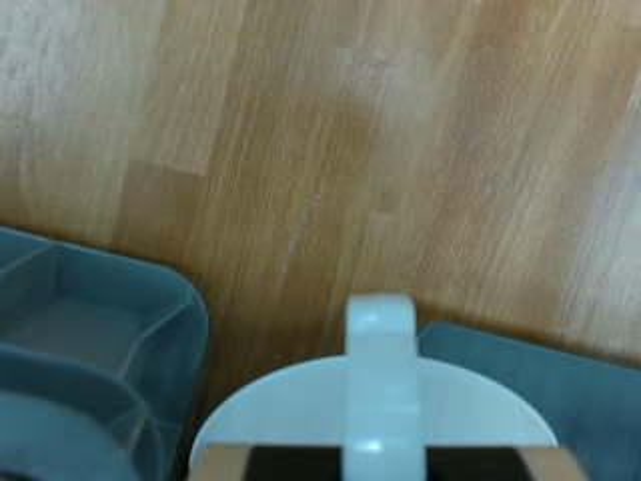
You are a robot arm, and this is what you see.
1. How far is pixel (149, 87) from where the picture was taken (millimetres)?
219
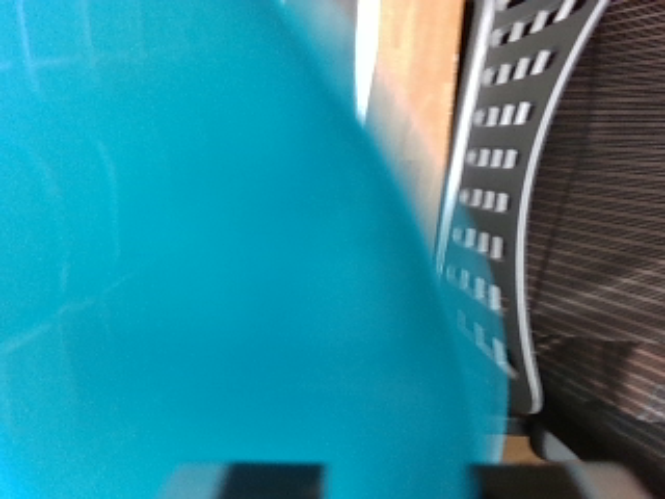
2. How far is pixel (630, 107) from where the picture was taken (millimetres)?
536
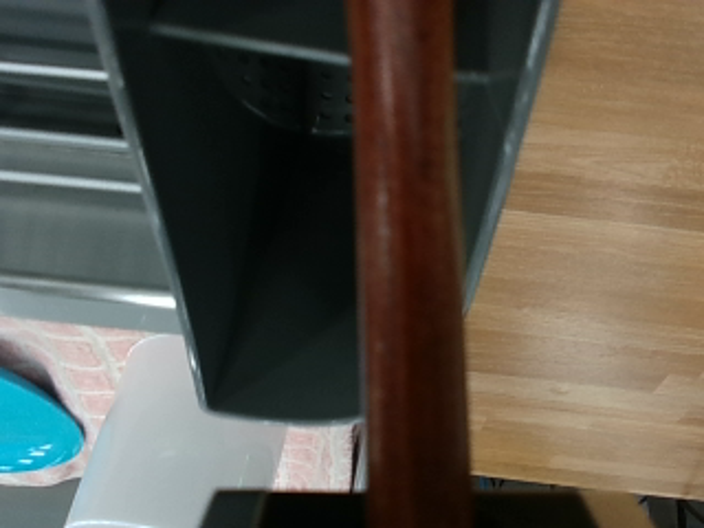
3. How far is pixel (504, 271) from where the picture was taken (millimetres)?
365
